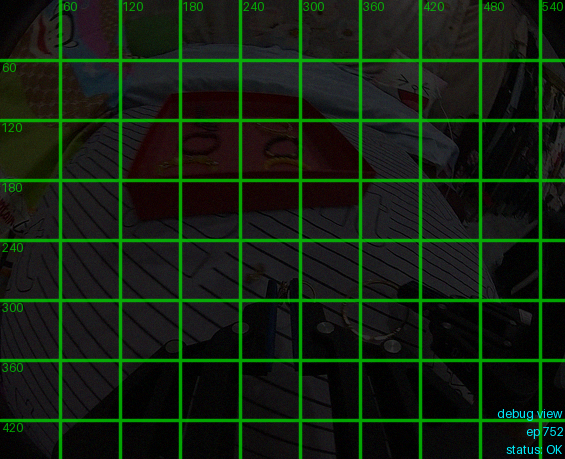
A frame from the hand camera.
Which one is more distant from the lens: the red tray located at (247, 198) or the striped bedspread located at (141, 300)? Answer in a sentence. The red tray is farther.
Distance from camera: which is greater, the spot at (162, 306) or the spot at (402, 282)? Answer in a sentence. The spot at (402, 282) is farther.
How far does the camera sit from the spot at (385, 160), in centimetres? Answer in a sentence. It's roughly 35.6 centimetres from the lens.
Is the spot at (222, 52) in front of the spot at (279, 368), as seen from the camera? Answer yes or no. No.
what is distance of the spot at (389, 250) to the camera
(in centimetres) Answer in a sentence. It's about 21.7 centimetres away.
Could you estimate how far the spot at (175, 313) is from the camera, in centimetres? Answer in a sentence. The spot at (175, 313) sits about 13.6 centimetres away.
